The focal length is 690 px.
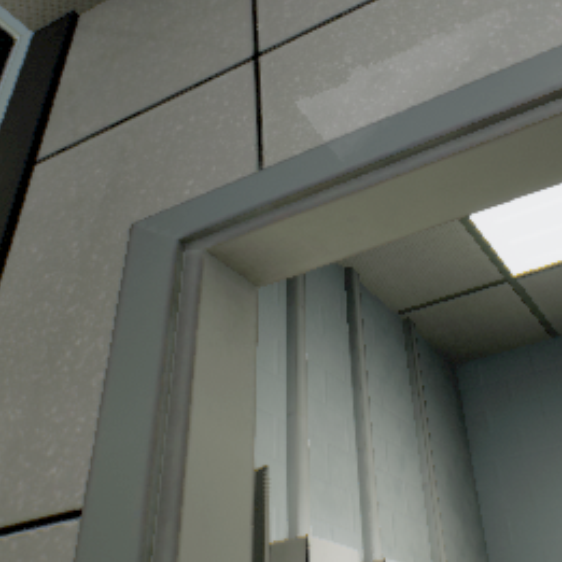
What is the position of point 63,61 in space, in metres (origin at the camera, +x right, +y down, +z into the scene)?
(-0.72, -0.74, 2.27)

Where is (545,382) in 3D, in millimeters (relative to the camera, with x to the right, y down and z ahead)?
(1807, 652, 4730)

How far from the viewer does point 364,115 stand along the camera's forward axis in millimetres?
1384

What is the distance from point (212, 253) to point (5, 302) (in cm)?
64

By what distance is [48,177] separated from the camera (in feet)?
6.53

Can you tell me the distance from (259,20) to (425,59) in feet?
1.94

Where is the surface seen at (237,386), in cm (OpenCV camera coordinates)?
(-8, 19, 145)

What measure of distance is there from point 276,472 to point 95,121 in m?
1.54

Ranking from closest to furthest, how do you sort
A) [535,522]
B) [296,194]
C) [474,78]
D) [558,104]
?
[558,104] → [474,78] → [296,194] → [535,522]

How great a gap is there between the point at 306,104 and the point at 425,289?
2.82 metres

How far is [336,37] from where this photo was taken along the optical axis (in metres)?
1.55

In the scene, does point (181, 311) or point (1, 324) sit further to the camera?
point (1, 324)

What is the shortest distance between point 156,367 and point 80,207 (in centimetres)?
64

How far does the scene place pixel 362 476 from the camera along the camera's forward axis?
3382mm

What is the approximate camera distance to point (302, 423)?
9.89 ft

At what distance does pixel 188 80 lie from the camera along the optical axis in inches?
71.5

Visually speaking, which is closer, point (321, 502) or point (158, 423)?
point (158, 423)

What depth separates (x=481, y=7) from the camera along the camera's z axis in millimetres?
1324

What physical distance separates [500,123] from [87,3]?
175 cm

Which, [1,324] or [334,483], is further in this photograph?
[334,483]

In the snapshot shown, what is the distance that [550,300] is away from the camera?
14.1 feet

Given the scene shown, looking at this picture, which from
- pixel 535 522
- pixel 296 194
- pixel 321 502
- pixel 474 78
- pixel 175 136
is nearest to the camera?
pixel 474 78

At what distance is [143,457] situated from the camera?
4.25 ft
